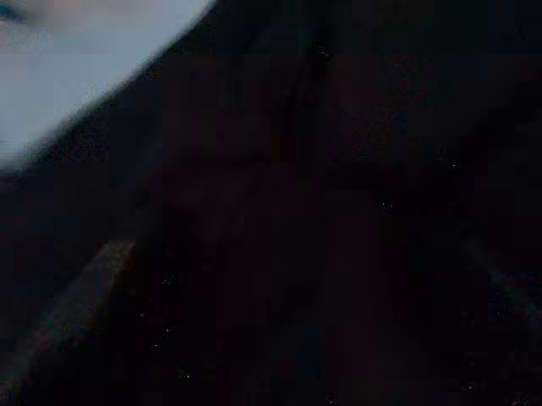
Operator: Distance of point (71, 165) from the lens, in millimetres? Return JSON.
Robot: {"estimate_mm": 95}
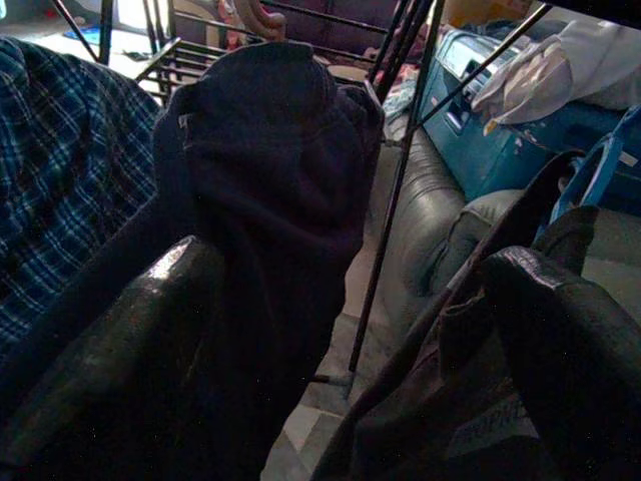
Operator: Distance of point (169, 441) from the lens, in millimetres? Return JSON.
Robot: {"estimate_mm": 69}
